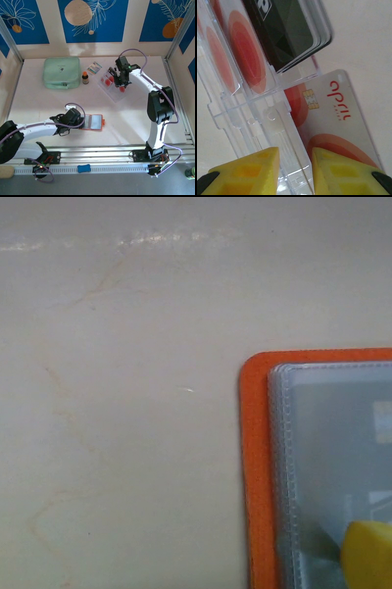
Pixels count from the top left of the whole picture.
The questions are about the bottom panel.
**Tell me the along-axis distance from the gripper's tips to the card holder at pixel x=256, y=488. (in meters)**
0.013 m.

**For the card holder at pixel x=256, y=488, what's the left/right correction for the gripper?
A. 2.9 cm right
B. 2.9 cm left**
A

